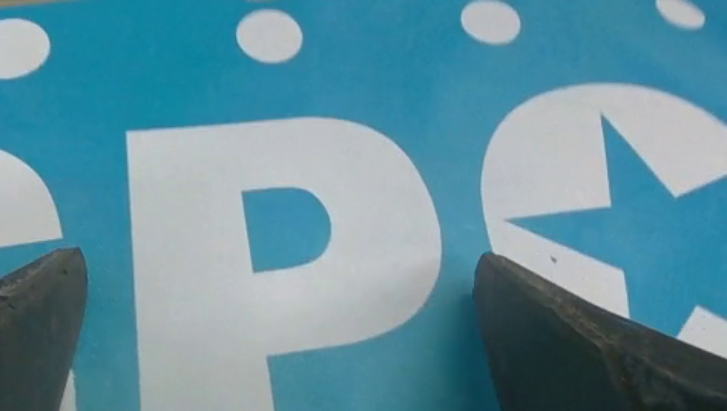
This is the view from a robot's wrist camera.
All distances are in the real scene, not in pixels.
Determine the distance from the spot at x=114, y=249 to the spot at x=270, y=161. About 1.7 inches.
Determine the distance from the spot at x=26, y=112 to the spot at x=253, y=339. About 3.3 inches.
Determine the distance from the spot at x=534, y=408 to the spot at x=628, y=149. About 3.8 inches.
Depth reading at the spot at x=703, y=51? About 8.4 inches.
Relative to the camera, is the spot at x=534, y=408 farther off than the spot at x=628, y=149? No.
